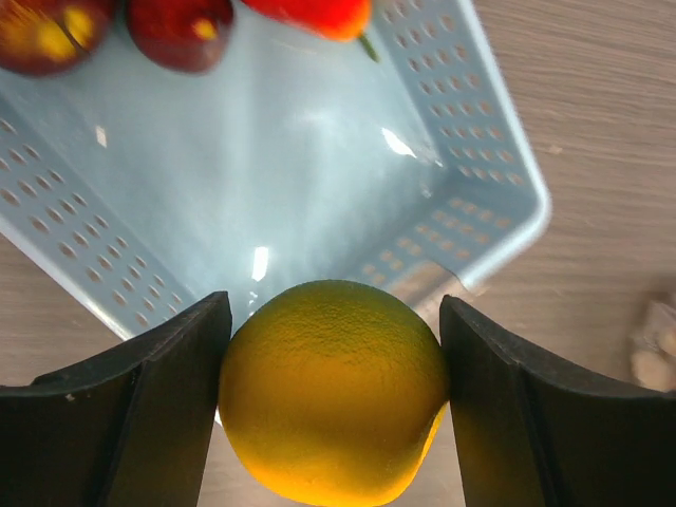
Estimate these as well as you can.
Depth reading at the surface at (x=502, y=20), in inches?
10.5 inches
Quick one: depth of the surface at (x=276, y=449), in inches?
4.1 inches
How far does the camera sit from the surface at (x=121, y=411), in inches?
2.9 inches
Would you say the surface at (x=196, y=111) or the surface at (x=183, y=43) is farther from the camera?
The surface at (x=196, y=111)
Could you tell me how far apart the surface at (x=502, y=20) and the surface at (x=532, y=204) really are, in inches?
5.3 inches
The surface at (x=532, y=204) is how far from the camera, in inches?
8.7 inches
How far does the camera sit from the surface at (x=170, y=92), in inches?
9.0 inches
